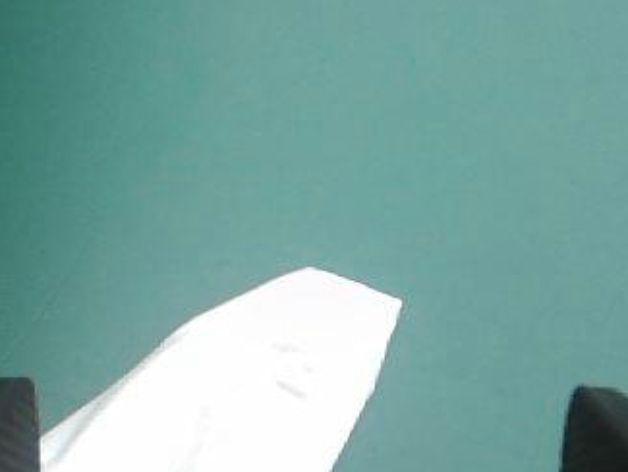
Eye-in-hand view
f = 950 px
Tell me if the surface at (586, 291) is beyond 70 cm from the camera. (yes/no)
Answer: No
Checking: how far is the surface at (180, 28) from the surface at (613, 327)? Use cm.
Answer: 19.5
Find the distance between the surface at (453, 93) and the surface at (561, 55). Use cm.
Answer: 4.7
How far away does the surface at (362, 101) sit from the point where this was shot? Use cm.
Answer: 36.2
